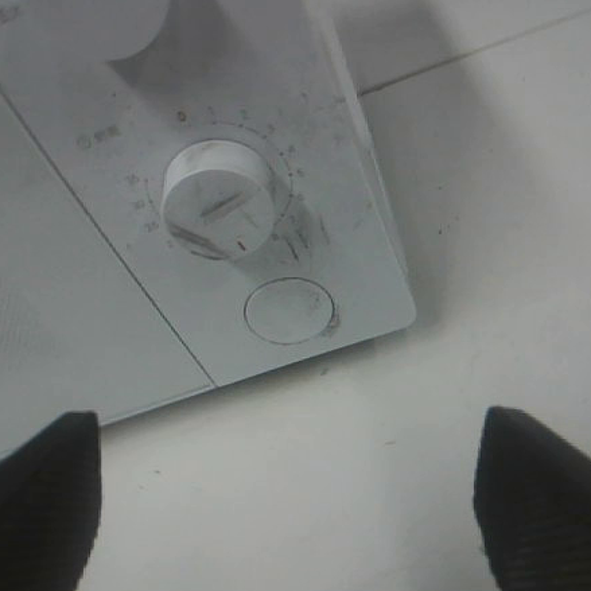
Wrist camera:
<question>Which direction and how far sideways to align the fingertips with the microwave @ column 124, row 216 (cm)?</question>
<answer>Maybe 5.4 cm to the left.</answer>
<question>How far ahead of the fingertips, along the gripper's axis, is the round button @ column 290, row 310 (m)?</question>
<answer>About 0.142 m.</answer>
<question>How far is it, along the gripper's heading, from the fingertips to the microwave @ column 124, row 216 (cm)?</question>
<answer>Still 12.6 cm.</answer>
